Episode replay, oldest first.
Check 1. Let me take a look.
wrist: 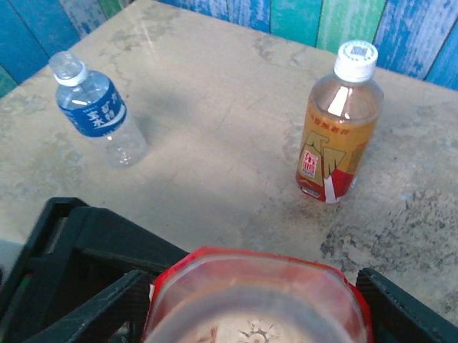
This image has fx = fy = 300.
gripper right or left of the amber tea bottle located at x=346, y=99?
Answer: Left
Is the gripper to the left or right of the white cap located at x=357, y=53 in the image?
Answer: Left
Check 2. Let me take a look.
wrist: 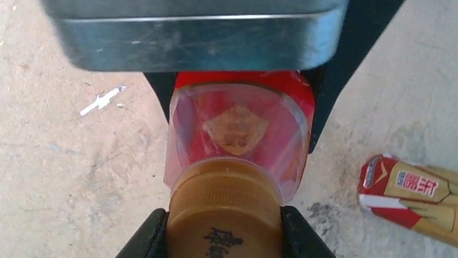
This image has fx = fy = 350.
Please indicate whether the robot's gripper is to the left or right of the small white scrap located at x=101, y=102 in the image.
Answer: Right
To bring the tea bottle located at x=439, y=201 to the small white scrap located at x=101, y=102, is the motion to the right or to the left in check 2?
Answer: Left
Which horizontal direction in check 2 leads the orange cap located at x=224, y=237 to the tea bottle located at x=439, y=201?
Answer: Right
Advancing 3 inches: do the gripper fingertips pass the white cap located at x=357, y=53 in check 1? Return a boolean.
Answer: False
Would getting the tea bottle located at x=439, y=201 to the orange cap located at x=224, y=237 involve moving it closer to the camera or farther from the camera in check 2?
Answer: Closer
